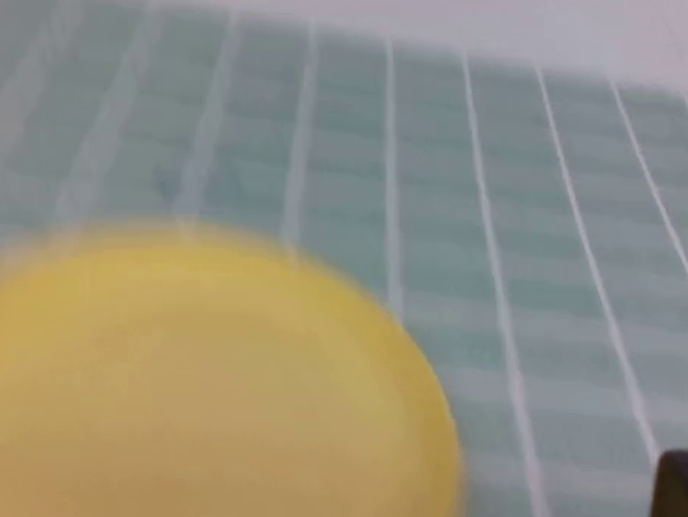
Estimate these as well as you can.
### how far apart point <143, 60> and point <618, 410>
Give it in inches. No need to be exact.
12

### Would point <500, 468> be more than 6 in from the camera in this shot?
Yes

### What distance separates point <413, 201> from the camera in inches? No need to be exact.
17

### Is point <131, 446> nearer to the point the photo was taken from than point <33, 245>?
Yes

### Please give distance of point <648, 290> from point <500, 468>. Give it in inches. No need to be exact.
5

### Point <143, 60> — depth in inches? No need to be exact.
20

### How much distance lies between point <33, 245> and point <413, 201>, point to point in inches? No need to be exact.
7

